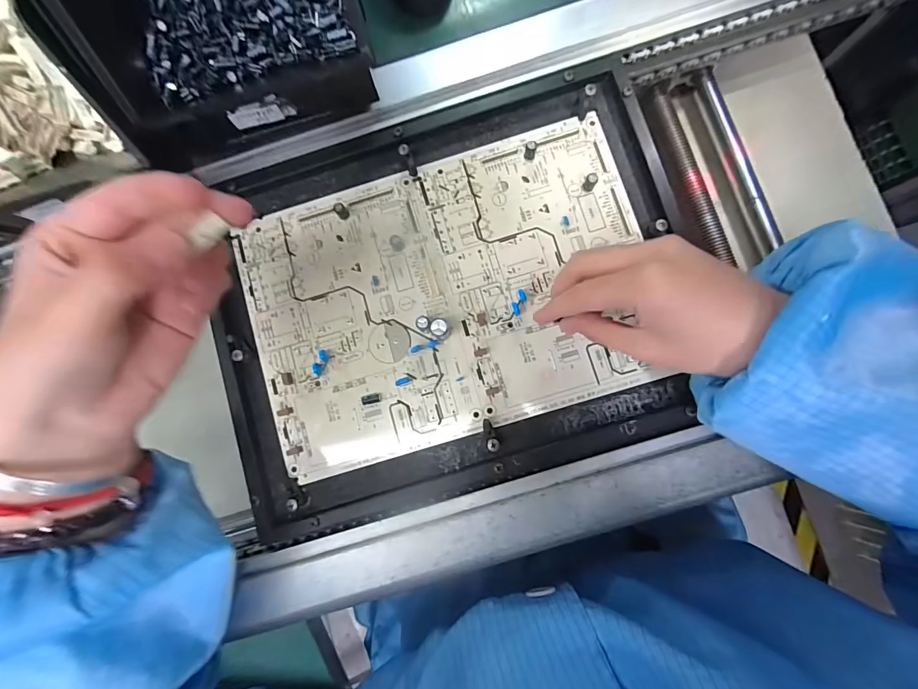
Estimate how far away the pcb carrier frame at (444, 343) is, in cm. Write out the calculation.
Endpoints: (218, 359), (673, 224)
True size ≈ 33.7 cm
Size in the image = sqrt((673 - 218)^2 + (359 - 224)^2) = 475 px
Focal length ≈ 390 px
Depth = focal length * true size / size in the image = 390 * 33.7 / 475 = 27.7 cm
